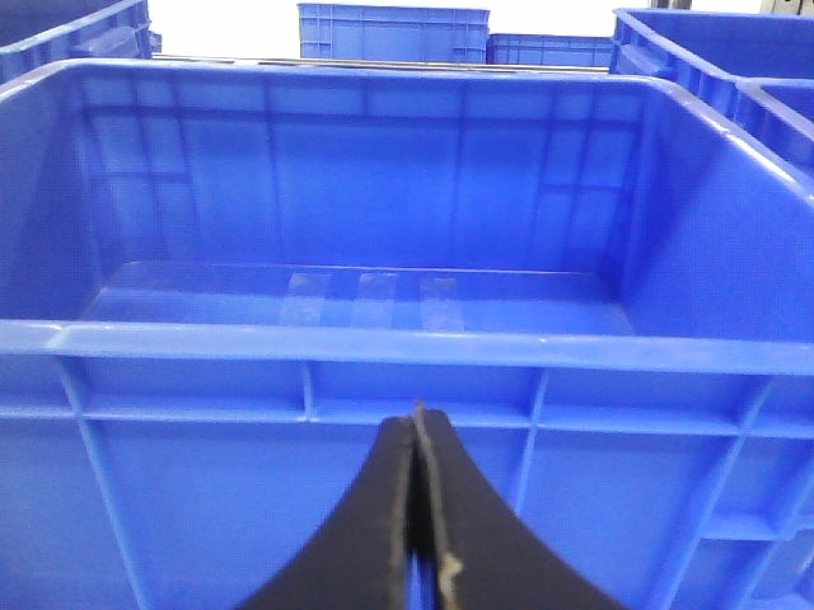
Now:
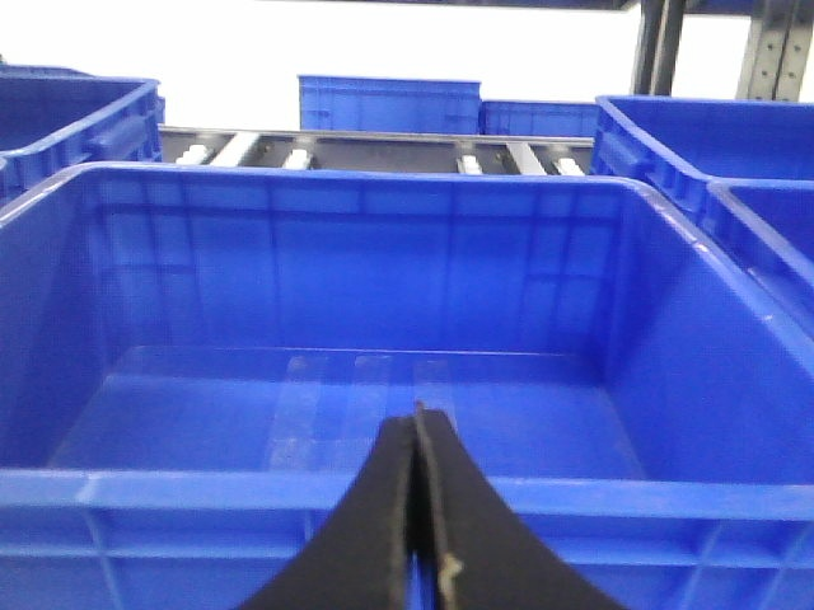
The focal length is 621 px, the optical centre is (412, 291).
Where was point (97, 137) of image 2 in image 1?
[84, 44]
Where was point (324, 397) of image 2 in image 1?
[328, 312]
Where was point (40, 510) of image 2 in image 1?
[9, 365]
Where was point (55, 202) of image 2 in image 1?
[36, 96]
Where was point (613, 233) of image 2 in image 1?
[634, 139]
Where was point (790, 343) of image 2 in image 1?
out of view
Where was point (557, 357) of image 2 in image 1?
[570, 276]
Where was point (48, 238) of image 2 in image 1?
[31, 133]
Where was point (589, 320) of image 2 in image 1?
[605, 236]
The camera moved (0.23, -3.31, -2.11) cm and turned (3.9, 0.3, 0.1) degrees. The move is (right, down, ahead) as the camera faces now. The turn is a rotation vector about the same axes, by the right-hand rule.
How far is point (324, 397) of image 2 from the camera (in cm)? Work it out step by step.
In image 1: (328, 312)
Lens distortion: small
Corrected for the turn = (328, 312) rotated by (-3.9, -0.3, -0.1) degrees = (324, 355)
Parallax in y = 355 - 397 = -42 px
Pixels from centre = 355 - 291 = 64 px
Depth = (focal length × move down - pixels from centre × move ahead) / parallax = (621 × (-3.31) - 64 × (-2.11)) / (-42) = (-2055.51 - (-135.04)) / (-42) = -1920.47 / (-42) = 45.7 cm
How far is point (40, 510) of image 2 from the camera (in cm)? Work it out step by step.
In image 1: (9, 365)
Lens distortion: small
Corrected for the turn = (9, 365) rotated by (-3.9, -0.3, -0.1) degrees = (0, 409)
Parallax in y = 409 - 510 = -101 px
Pixels from centre = 409 - 291 = 118 px
Depth = (focal length × move down - pixels from centre × move ahead) / parallax = (621 × (-3.31) - 118 × (-2.11)) / (-101) = (-2055.51 - (-248.98)) / (-101) = -1806.53 / (-101) = 17.9 cm
